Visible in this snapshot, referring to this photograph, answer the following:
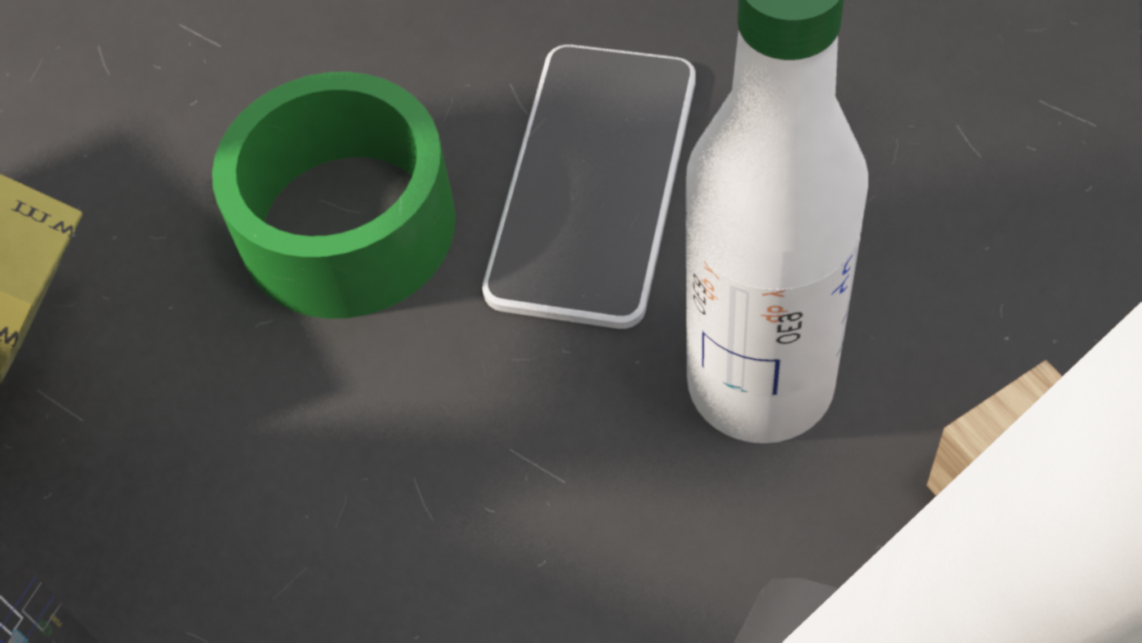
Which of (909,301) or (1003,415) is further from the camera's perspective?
(909,301)

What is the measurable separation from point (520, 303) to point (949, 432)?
0.616ft

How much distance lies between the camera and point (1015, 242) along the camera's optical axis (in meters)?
0.662

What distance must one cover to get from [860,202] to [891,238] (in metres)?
0.164

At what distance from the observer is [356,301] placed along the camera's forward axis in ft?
2.148

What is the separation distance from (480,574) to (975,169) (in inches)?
11.03

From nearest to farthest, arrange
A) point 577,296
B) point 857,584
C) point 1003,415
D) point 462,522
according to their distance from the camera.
point 857,584, point 1003,415, point 462,522, point 577,296

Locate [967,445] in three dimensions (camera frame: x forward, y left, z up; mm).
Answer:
(561, -143, -45)

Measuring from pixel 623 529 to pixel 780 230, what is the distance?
161 millimetres

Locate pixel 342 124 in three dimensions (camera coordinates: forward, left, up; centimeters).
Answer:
(68.8, 10.1, 8.7)

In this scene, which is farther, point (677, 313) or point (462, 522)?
point (677, 313)

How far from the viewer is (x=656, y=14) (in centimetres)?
74.1

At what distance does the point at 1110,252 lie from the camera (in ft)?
2.153

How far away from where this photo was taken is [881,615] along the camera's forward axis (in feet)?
1.080

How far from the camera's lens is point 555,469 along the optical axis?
62.1 centimetres

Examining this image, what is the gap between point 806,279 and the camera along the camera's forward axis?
0.520 meters

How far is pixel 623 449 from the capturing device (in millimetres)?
624
